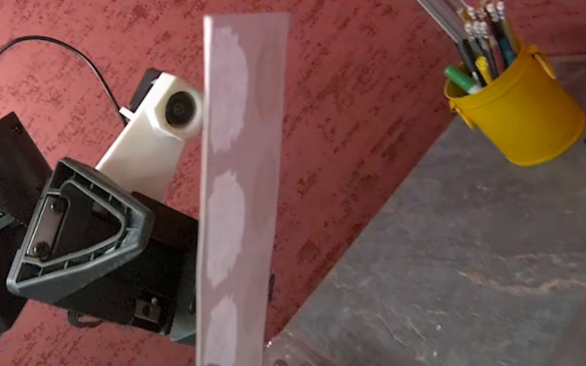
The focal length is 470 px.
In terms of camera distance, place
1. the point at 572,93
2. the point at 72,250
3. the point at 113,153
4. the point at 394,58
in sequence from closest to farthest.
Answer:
the point at 72,250 → the point at 113,153 → the point at 572,93 → the point at 394,58

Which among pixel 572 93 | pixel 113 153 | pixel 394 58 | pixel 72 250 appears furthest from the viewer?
pixel 394 58

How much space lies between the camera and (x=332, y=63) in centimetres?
77.6

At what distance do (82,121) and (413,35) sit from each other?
54.4 centimetres

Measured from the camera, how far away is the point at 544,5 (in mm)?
698

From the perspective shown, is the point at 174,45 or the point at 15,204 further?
the point at 174,45

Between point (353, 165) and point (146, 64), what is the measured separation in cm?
36.8

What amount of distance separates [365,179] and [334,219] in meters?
0.081

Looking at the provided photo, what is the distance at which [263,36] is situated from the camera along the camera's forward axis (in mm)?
90

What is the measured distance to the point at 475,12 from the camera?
554 millimetres

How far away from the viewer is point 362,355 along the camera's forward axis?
63.7 centimetres

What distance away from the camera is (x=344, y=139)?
0.804m

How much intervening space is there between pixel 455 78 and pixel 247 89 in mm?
594

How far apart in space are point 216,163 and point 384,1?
2.525 ft

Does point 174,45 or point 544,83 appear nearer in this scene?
point 544,83

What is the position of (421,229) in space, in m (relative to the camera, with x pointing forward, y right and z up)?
(0.707, 0.164, -0.053)

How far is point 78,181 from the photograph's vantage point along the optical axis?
219 mm

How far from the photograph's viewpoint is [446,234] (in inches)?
26.21

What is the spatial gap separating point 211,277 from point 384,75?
0.757m

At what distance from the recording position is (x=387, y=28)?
79.5 centimetres

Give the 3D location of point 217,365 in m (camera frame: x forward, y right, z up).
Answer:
(0.095, -0.015, -0.033)

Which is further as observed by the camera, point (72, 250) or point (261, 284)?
point (72, 250)

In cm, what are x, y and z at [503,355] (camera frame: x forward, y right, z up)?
(51.2, 18.5, -14.5)
